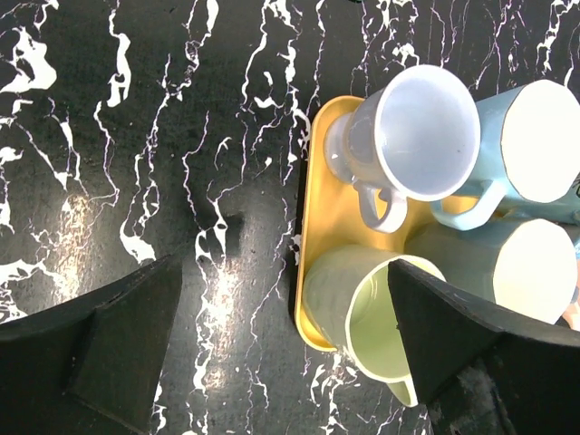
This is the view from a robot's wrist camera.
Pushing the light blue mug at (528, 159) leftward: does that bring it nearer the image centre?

yes

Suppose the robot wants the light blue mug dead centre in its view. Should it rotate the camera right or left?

right

